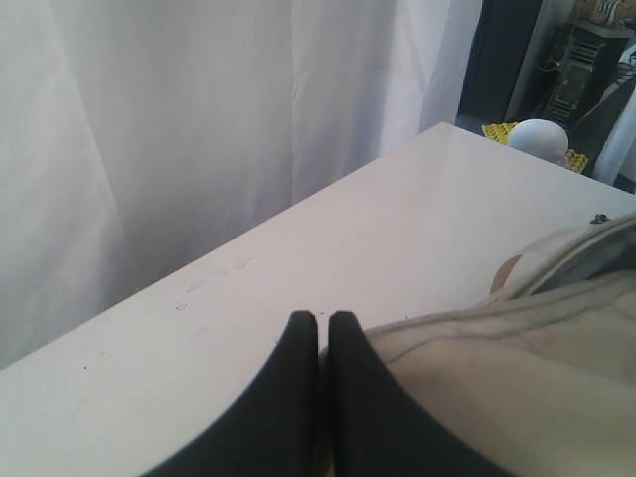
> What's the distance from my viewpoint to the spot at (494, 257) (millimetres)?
Approximately 514 mm
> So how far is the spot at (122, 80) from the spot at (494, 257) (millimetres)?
Approximately 396 mm
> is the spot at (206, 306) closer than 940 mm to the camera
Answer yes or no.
Yes
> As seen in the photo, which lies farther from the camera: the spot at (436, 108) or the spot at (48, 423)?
The spot at (436, 108)
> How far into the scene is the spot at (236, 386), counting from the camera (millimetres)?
Approximately 371 mm
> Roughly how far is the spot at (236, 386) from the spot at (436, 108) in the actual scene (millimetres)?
Approximately 594 mm
